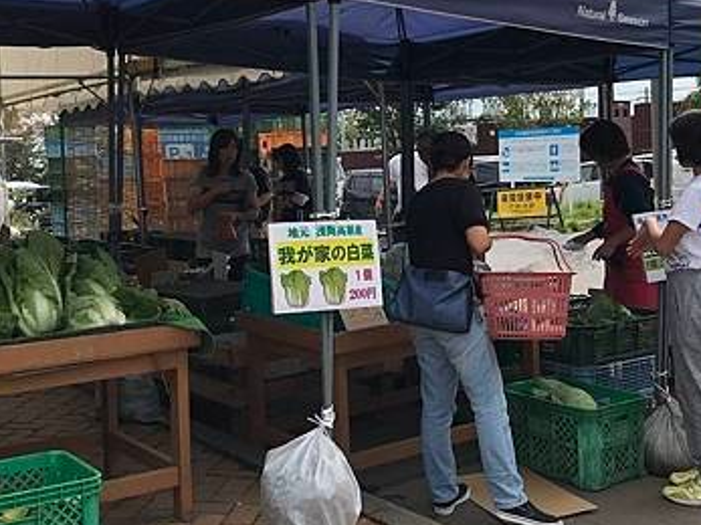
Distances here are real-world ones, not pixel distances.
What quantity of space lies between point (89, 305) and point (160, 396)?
1.99 metres

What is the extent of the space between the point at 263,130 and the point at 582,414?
48.7 ft

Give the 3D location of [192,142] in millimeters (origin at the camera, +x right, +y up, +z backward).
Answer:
(-2288, 1745, -14213)

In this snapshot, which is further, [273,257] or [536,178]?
[536,178]

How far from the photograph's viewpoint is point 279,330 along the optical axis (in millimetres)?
4885

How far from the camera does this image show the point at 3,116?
1388 centimetres

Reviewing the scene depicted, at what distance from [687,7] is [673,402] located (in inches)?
91.1

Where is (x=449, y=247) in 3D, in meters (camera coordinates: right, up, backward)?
(0.41, 0.06, -4.10)

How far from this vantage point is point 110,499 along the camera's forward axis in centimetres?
405

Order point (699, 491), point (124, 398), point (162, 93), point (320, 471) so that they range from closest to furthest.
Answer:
1. point (320, 471)
2. point (699, 491)
3. point (124, 398)
4. point (162, 93)

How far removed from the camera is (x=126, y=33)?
654cm

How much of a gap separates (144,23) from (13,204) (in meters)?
11.5

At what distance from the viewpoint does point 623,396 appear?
4.84 m

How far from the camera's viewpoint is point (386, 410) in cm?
603

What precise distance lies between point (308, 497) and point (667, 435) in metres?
2.00

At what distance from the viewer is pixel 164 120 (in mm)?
15987

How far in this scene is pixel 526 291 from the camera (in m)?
4.24

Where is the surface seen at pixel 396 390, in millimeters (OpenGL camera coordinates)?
(276, -762, -5948)

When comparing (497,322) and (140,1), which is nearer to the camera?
(497,322)

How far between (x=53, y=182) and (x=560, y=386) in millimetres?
10715

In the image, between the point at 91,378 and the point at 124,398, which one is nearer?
the point at 91,378

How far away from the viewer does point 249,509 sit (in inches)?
175

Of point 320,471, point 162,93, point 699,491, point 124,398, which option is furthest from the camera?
point 162,93
